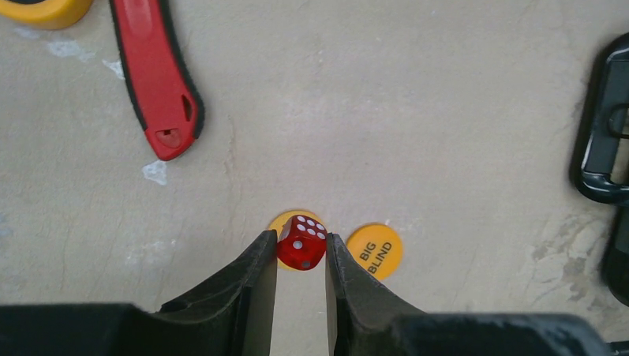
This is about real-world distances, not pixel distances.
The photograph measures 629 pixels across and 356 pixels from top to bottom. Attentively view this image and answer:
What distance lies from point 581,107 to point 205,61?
0.303m

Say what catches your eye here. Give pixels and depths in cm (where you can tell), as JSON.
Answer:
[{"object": "red knife", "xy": [155, 78], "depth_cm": 20.2}, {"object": "red die", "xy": [301, 242], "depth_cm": 12.7}, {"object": "yellow tape measure", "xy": [39, 1]}]

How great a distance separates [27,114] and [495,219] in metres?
0.351

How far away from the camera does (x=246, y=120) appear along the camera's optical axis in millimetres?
236

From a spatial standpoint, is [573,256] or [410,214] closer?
[410,214]

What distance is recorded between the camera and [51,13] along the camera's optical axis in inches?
7.38

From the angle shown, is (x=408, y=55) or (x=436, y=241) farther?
(x=436, y=241)

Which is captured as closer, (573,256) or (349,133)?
(349,133)

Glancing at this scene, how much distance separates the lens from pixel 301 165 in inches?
9.82

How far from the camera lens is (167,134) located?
21.0 centimetres

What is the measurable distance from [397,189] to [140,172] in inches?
7.36

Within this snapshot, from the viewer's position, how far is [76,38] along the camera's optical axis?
0.209 metres

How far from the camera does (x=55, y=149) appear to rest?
0.218 m

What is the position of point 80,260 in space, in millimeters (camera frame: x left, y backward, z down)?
(161, -235, 57)

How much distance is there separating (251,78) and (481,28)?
175 millimetres

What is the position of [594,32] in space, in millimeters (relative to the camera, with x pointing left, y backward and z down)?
(-227, -271, -118)

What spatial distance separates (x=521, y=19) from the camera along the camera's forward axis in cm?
25.8

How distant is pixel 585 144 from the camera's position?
0.275 m
